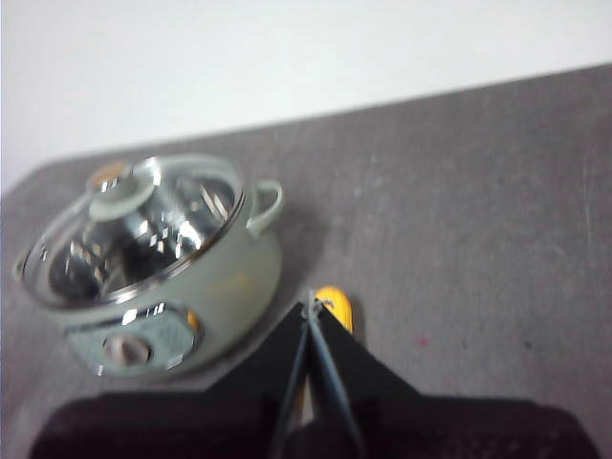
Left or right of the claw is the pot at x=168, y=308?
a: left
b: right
a
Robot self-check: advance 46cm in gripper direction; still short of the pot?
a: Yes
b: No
b
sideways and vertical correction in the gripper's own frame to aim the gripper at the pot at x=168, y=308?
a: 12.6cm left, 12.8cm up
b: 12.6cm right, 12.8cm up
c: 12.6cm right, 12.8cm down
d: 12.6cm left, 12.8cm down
d
